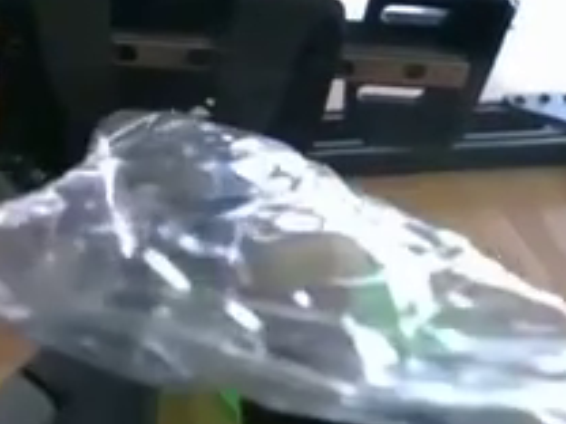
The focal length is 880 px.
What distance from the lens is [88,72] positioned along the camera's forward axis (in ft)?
0.71

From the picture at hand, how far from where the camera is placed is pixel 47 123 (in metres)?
0.21

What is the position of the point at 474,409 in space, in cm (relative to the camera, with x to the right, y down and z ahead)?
(1.4, 1.5, 7.2)

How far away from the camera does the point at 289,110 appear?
9.00 inches

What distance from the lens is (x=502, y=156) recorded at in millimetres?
694

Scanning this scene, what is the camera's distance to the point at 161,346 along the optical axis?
0.08 m

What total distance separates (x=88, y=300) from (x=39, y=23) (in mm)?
148

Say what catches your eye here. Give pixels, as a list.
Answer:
- crinkly clear packet (297,289)

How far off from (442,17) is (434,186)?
1.387 ft

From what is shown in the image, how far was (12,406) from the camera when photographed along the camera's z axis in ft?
0.22

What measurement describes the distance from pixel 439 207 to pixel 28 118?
45.8 centimetres

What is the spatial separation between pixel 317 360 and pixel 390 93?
0.19 m

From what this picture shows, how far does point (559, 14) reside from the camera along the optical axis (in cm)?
339.5

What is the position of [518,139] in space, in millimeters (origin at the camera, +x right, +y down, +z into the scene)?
(172, -56, 700)

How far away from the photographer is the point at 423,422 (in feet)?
0.23
